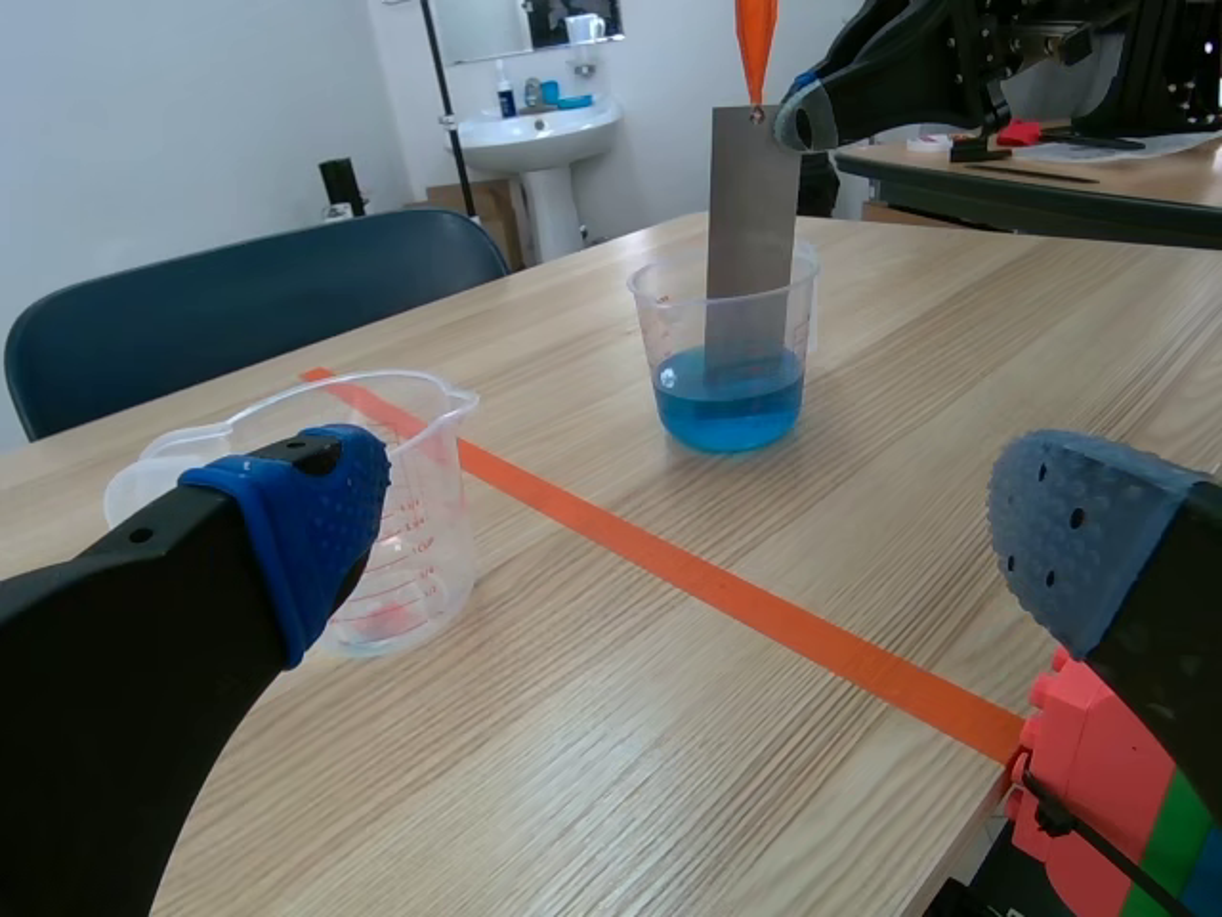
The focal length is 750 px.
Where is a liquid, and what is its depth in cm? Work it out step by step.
Pixel: (739, 411)
Endpoints: (656, 398), (801, 404)
Size in the image = √((801 − 656)² + (404 − 398)²) = 145 px
Real size ≈ 7.5 cm
Distance from the camera = focal length × real size ÷ size in the image = 750 × 7.5 ÷ 145 = 38.8 cm
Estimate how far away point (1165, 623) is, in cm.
7.9
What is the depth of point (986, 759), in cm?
21.7
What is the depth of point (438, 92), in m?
2.533
